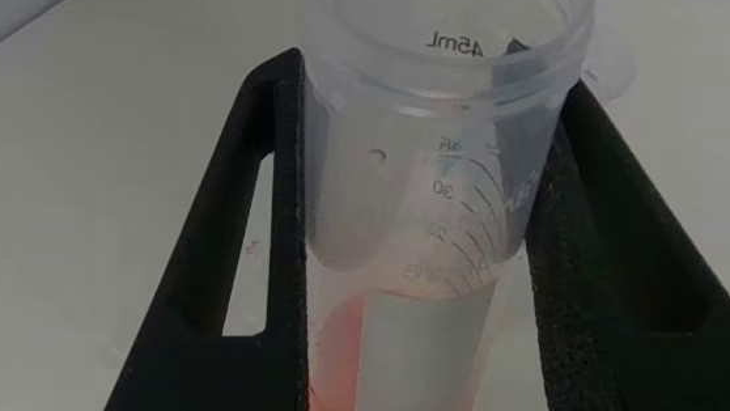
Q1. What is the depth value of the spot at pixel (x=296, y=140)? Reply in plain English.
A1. It's about 10.9 centimeters away.

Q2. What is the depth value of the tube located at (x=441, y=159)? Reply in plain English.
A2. It's about 10.1 centimeters away.

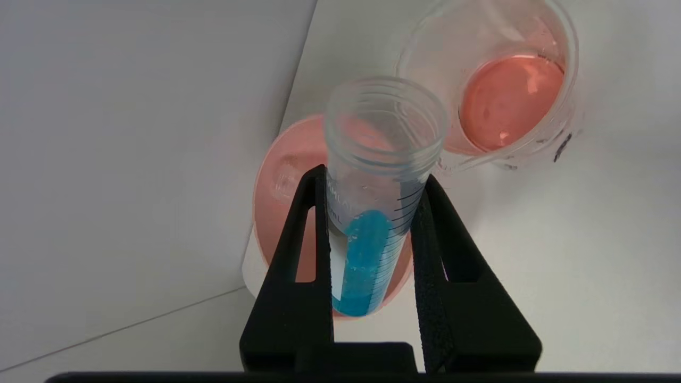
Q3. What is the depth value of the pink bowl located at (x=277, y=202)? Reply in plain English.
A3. It's about 30.3 centimeters away.

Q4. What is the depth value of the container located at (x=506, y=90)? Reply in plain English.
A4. It's about 24.3 centimeters away.

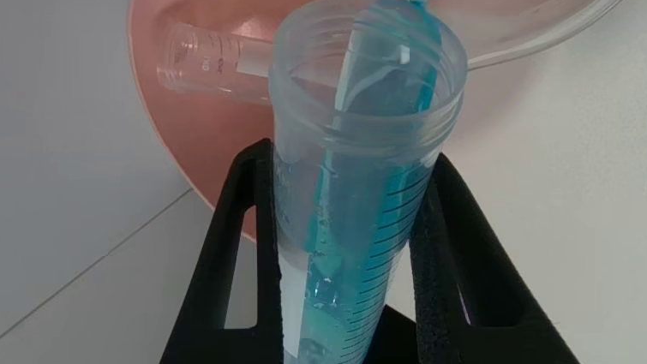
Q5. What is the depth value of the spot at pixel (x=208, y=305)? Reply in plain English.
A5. It's about 8.4 centimeters away.

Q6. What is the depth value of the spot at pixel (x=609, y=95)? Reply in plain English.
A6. It's about 21.7 centimeters away.

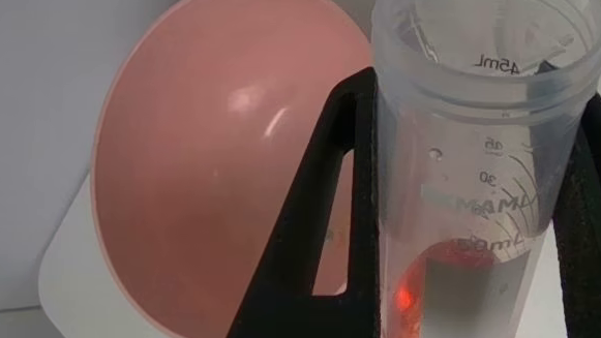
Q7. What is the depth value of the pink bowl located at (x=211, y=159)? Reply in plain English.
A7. It's about 34.2 centimeters away.

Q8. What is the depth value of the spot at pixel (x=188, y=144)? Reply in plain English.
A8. It's about 33.8 centimeters away.

